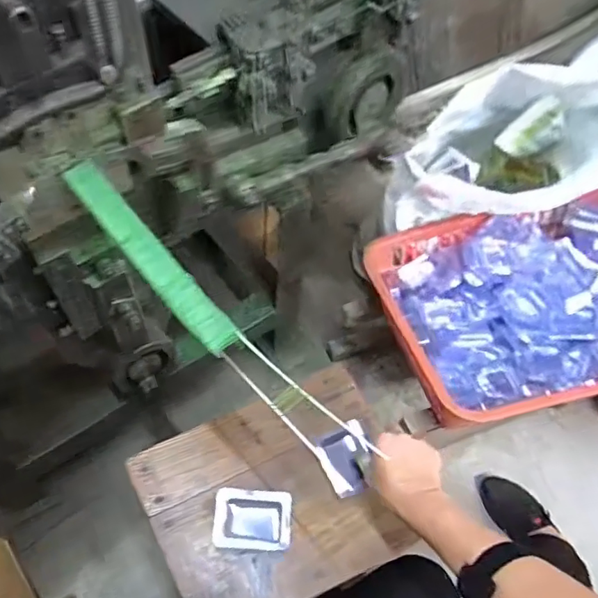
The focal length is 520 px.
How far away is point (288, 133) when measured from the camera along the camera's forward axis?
78.3 centimetres

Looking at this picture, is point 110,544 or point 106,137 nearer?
point 106,137

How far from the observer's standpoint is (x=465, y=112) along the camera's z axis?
1.145 metres

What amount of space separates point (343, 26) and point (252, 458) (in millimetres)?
557

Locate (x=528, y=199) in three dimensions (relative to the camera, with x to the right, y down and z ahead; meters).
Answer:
(0.468, -0.184, 1.251)

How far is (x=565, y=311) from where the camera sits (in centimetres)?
99.9

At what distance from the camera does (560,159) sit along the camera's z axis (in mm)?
1195

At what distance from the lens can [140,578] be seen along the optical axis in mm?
877

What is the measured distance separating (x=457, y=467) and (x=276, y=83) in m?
0.816

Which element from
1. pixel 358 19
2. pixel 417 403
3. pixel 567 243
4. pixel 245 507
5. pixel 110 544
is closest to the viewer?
pixel 245 507

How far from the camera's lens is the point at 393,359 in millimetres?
1251

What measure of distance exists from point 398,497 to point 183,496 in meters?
0.254

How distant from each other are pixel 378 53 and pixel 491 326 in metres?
0.492

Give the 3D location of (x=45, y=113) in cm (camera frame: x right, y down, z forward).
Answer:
(-23.8, -16.4, 50.1)

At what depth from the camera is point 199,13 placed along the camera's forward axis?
0.776 m

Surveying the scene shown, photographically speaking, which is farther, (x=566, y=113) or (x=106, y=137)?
(x=566, y=113)

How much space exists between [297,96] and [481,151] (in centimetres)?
57.9

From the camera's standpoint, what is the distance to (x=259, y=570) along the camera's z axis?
21.63 inches

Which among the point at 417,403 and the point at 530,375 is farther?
the point at 417,403

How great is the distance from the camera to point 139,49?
24.20 inches

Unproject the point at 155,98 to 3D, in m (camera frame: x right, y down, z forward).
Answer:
(-0.156, -0.200, 0.586)

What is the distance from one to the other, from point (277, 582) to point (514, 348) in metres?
0.641

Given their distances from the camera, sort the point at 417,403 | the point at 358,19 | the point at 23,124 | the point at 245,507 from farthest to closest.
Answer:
the point at 417,403 > the point at 358,19 > the point at 245,507 > the point at 23,124
